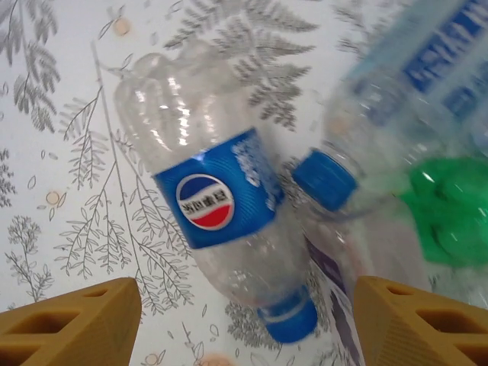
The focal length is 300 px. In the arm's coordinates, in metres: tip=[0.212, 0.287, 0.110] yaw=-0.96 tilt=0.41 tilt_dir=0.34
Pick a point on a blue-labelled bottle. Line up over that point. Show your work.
Blue-labelled bottle: at (217, 199)
Where the gripper would land: (235, 252)
Gap right in the picture ≈ -0.007 m
Gap up in the picture ≈ 0.025 m
Picture right, in the arm's axes = (cos(yaw), sin(yaw)) = (cos(-0.96), sin(-0.96)) = (0.574, -0.819)
Picture up, in the arm's axes = (-sin(yaw), cos(yaw)) = (0.819, 0.574)
Move = gap right × picture right + gap up × picture up = -0.007 × (0.574, -0.819) + 0.025 × (0.819, 0.574) = (0.016, 0.020) m
Goal = tip + move = (0.212, 0.287) + (0.016, 0.020) = (0.228, 0.307) m
Distance to move = √(0.016² + 0.020²) = 0.026 m
Already lined up (within 0.02 m)? 0.026 ≥ 0.02, so no
